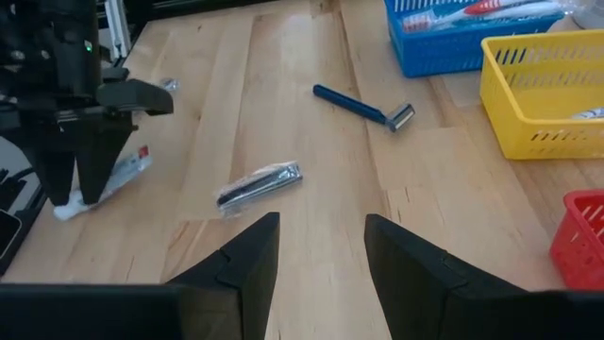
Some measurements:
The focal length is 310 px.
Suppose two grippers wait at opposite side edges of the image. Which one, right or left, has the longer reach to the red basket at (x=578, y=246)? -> left
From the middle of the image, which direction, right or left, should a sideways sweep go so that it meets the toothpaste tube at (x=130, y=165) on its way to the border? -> left
